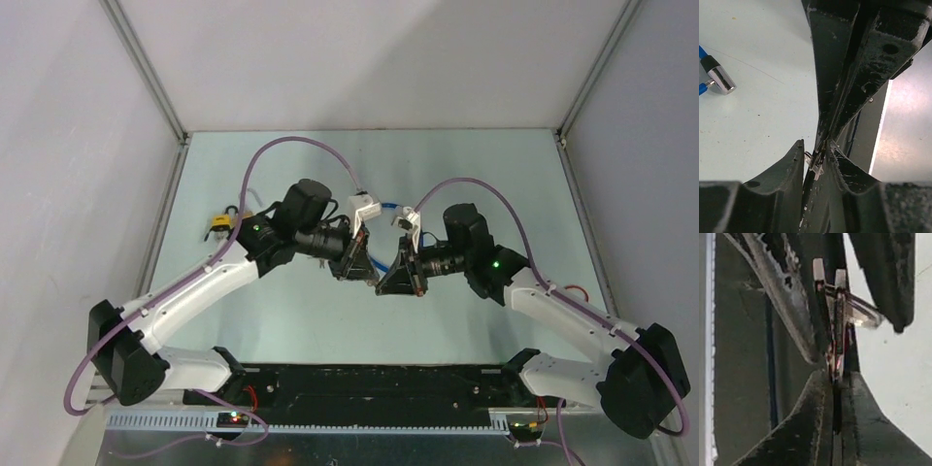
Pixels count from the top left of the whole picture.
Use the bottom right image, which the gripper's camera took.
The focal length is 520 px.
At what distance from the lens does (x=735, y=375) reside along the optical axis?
431 mm

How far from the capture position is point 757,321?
0.435 meters

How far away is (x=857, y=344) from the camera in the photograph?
378 millimetres

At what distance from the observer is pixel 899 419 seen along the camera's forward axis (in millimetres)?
348

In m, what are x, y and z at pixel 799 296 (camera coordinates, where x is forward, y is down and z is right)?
(0.107, -0.011, -0.003)

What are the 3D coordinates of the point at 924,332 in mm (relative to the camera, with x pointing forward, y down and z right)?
(355, -12, 76)

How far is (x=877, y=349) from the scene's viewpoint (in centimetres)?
37.1

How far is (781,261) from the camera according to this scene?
9.9 centimetres

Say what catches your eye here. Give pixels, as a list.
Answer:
- small wire ring (864, 314)

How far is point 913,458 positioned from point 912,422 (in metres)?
0.263

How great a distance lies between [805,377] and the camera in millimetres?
395

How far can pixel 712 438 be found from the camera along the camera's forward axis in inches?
16.71

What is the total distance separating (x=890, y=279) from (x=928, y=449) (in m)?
0.243
